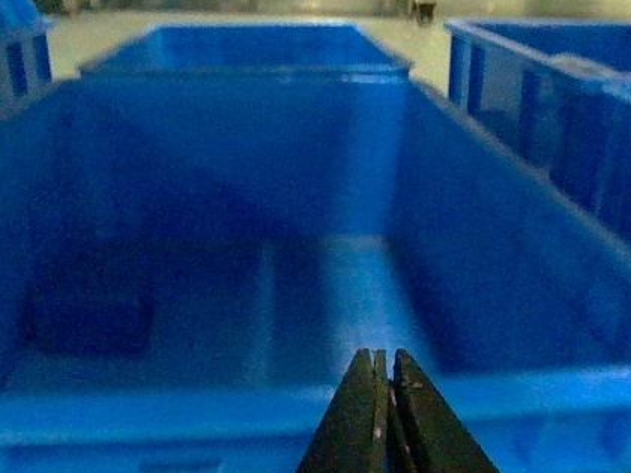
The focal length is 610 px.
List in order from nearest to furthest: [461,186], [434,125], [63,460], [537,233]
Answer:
[63,460] → [537,233] → [461,186] → [434,125]

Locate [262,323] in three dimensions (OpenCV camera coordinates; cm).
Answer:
(-4.2, 6.8, 48.2)

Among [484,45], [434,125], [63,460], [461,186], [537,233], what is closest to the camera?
[63,460]

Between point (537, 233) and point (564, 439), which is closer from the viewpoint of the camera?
point (564, 439)

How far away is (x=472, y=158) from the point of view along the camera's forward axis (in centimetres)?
38.3

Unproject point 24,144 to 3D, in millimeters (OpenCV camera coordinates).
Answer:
(-209, -66, 440)

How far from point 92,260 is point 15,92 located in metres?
0.400

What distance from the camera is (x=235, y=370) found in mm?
432

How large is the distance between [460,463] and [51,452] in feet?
0.405

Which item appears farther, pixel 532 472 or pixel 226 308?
pixel 226 308

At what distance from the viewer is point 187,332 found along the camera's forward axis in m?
0.471

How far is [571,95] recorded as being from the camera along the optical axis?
1.908 feet

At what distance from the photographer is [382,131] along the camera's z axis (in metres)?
0.565

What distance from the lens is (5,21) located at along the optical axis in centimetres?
79.8

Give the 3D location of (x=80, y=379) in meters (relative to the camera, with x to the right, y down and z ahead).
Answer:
(-0.161, 0.098, 0.422)

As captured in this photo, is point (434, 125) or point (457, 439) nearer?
point (457, 439)

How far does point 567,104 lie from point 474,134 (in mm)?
258

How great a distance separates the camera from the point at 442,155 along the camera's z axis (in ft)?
1.465

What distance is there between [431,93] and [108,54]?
0.380m

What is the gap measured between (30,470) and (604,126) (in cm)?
52.0

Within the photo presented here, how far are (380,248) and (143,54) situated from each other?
0.456 meters

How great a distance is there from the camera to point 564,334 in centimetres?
26.8

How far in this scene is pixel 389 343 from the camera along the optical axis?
0.457 m
